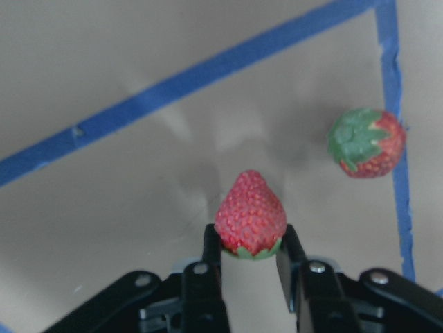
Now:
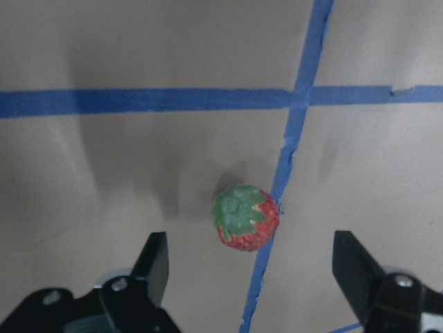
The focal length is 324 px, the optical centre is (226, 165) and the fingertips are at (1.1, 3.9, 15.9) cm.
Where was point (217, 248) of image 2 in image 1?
[347, 187]
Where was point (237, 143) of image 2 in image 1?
[329, 72]
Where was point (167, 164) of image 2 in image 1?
[267, 118]
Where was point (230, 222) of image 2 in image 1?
[350, 150]
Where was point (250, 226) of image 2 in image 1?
[373, 147]
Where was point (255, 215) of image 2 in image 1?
[374, 134]
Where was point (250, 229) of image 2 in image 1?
[374, 151]
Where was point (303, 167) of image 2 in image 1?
[414, 68]
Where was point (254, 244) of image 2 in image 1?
[384, 165]
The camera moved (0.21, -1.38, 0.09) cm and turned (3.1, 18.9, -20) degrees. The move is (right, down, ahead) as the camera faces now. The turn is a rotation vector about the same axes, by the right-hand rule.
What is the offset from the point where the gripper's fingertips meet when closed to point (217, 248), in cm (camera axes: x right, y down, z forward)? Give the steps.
Match in image 1: (347, 187)
Lens distortion: small
Corrected for the turn = (347, 187) rotated by (-3.1, -18.9, 20) degrees = (221, 223)
Parallax in y = 223 - 248 = -25 px
Pixels from centre = 223 - 165 = 58 px
Depth = (focal length * move down - pixels from centre * move ahead) / parallax = (324 * (-1.38) - 58 * 0.09) / (-25) = (-447.12 - 5.22) / (-25) = -452.34 / (-25) = 18.1 cm
Right of the camera = (x - centre x) * depth / focal length = (217 - 226) * 18.1 / 324 = -0.5 cm
Down from the camera = (y - centre y) * depth / focal length = (248 - 165) * 18.1 / 324 = 4.6 cm
Offset = (right, down, depth) - fingertips = (-0.5, 4.6, 18.1) - (1.1, 3.9, 15.9) = (-1.6, 0.7, 2.2) cm
Between the fingers? no
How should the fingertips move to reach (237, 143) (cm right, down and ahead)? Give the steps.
Match in image 1: (329, 72)
Lens distortion: small
Corrected for the turn = (329, 72) rotated by (-3.1, -18.9, 20) degrees = (241, 115)
Parallax in y = 115 - 143 = -28 px
Pixels from centre = 115 - 165 = -50 px
Depth = (focal length * move down - pixels from centre * move ahead) / parallax = (324 * (-1.38) - (-50) * 0.09) / (-28) = (-447.12 - (-4.5)) / (-28) = -442.62 / (-28) = 15.8 cm
Right of the camera = (x - centre x) * depth / focal length = (237 - 226) * 15.8 / 324 = 0.5 cm
Down from the camera = (y - centre y) * depth / focal length = (143 - 165) * 15.8 / 324 = -1.1 cm
Offset = (right, down, depth) - fingertips = (0.5, -1.1, 15.8) - (1.1, 3.9, 15.9) = (-0.6, -5.0, -0.1) cm
Between the fingers? no
